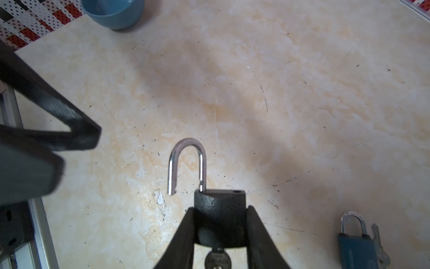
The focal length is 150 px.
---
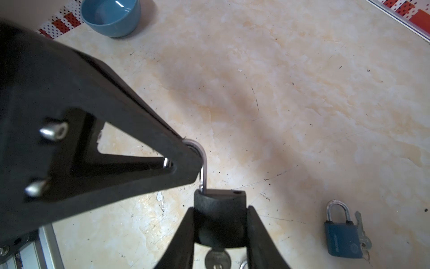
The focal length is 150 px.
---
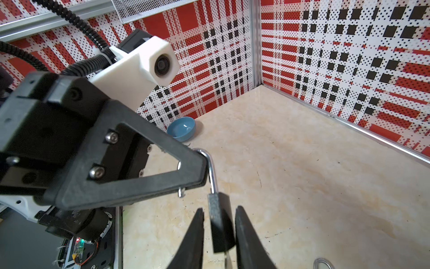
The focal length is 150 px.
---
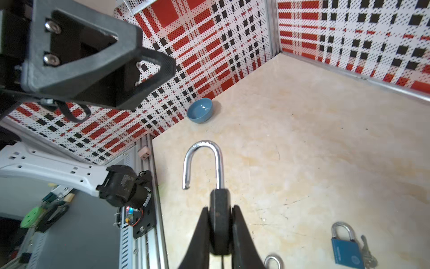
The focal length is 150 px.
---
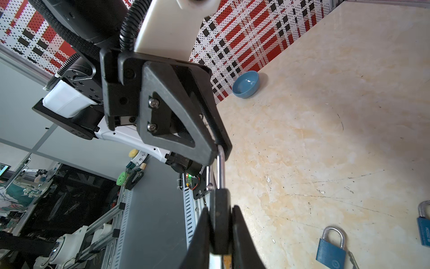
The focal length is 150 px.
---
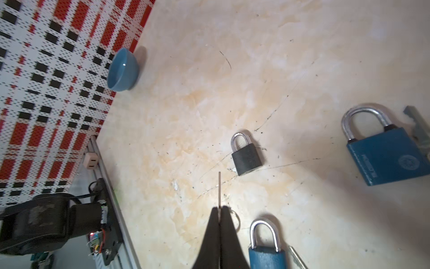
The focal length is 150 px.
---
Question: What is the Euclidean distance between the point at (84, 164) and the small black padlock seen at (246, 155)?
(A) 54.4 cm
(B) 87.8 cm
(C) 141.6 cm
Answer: (A)

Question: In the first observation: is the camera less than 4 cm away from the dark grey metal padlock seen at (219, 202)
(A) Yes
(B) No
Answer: (B)

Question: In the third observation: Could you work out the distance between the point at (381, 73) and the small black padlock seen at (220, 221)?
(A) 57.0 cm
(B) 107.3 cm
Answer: (A)

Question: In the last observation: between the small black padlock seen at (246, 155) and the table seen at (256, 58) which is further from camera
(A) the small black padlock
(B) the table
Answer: (B)

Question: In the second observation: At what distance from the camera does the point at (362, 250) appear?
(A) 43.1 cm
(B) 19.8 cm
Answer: (B)

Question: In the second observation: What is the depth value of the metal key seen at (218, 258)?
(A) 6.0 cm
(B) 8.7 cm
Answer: (B)

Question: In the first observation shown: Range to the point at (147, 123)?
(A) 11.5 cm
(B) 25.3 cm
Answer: (B)

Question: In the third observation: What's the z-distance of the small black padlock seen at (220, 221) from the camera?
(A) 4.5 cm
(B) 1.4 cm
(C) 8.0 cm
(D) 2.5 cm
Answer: (C)

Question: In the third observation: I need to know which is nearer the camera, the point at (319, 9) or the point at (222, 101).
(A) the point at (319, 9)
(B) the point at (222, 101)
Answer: (A)

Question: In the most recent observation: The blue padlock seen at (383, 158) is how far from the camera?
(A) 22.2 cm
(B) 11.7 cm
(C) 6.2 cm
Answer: (B)

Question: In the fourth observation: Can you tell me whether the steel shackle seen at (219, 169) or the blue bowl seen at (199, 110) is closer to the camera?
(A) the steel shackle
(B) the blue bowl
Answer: (A)

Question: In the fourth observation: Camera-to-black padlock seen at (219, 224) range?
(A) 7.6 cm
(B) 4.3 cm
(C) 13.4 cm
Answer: (A)

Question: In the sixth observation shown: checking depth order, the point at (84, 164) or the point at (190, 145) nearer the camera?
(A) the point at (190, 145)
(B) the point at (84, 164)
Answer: (A)

